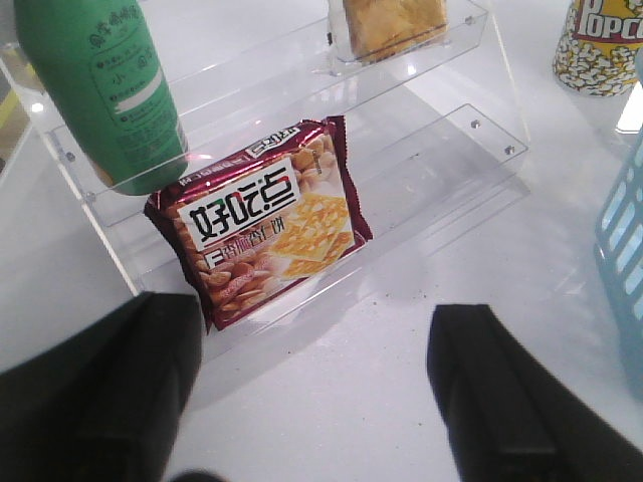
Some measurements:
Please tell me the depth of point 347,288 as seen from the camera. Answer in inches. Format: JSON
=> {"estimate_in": 15.8}
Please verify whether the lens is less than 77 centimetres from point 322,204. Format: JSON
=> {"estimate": true}
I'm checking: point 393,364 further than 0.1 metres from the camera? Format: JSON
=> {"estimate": true}
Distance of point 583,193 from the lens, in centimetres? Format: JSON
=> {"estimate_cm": 45.2}
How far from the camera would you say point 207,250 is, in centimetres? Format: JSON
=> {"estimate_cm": 32.2}
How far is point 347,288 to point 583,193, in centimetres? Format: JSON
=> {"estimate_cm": 23.7}
